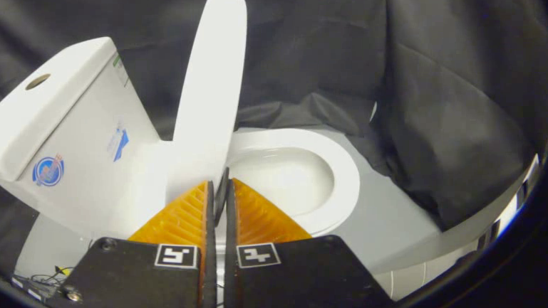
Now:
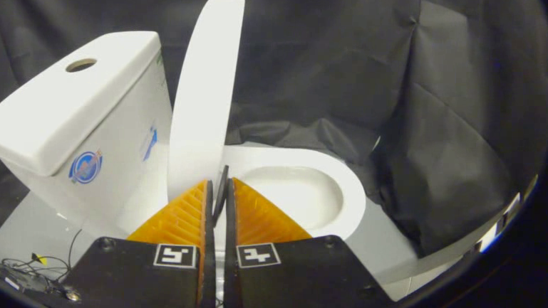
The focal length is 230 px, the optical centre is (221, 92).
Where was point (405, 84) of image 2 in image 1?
[390, 47]
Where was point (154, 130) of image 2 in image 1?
[122, 131]
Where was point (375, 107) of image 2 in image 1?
[365, 76]
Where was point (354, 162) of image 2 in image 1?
[354, 134]
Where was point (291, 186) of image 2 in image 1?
[286, 169]
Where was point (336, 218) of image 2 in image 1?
[330, 197]
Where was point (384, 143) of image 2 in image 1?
[381, 110]
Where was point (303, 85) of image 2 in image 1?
[284, 64]
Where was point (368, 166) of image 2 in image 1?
[369, 136]
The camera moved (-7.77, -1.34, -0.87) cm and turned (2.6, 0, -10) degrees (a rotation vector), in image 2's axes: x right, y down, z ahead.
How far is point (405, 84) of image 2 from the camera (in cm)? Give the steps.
In image 1: (390, 47)
Lens distortion: too large to triangulate
Depth ≈ 84.0 cm
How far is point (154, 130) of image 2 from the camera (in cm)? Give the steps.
In image 1: (122, 131)
Lens distortion: too large to triangulate
Depth ≈ 43.1 cm
